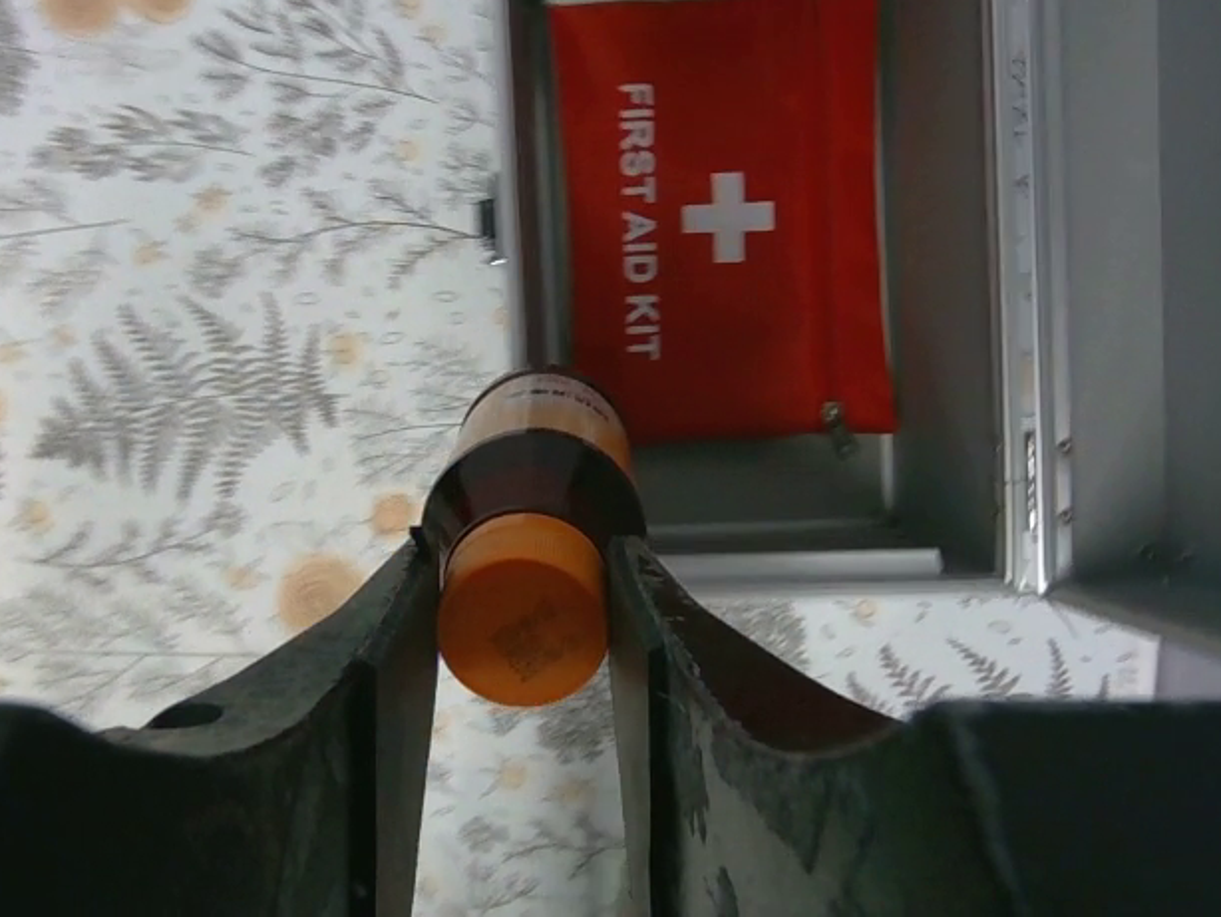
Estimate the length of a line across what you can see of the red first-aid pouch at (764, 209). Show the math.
True size ≈ 12.7 cm
Endpoints: (566, 218), (876, 204)
Apparent size = √((876 - 566)² + (218 - 204)²) = 310 px
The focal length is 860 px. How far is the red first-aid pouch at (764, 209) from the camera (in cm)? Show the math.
Distance = focal length × true size / apparent size = 860 × 12.7 / 310 = 35.2 cm
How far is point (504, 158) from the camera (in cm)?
27.6
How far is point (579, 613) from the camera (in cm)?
13.7
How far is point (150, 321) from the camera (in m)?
0.414
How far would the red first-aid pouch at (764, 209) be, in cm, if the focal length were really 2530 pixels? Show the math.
Distance = focal length × true size / apparent size = 2530 × 12.7 / 310 = 103.6 cm
